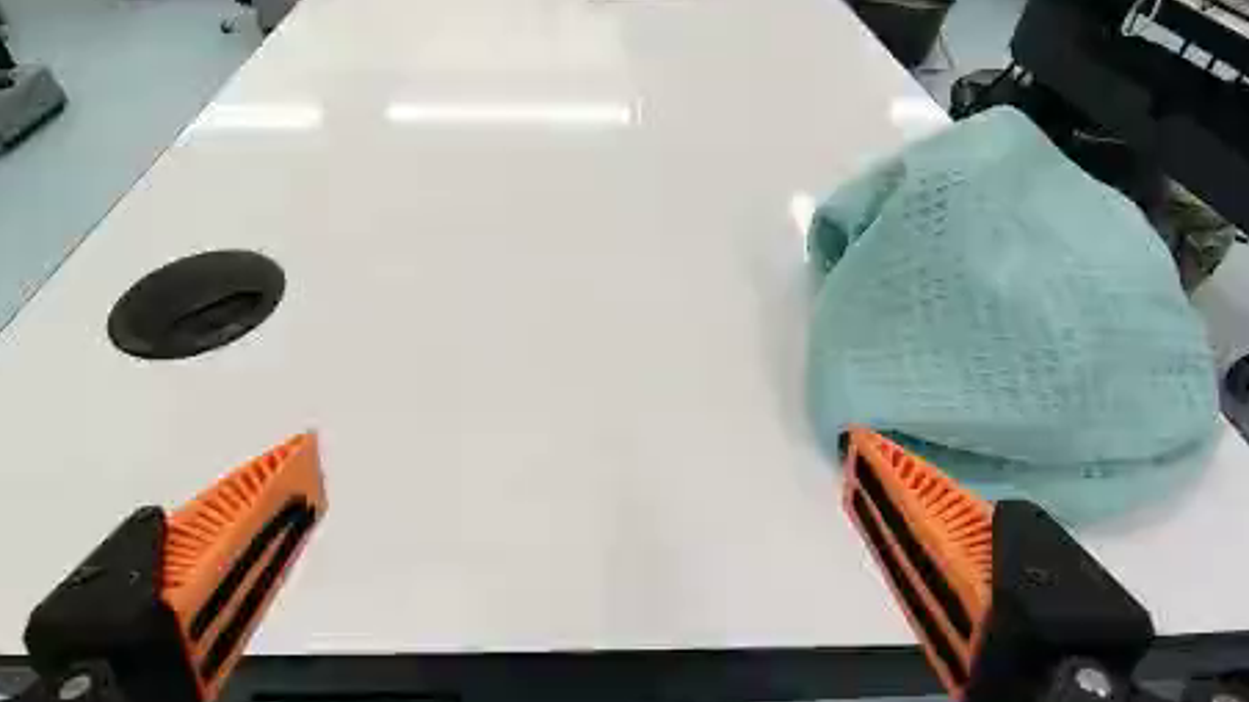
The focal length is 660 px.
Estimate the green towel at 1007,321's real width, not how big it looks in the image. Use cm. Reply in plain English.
The green towel at 1007,321 is roughly 16.1 cm across.
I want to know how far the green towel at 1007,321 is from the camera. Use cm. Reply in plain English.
The green towel at 1007,321 has a depth from the camera of 26.3 cm.
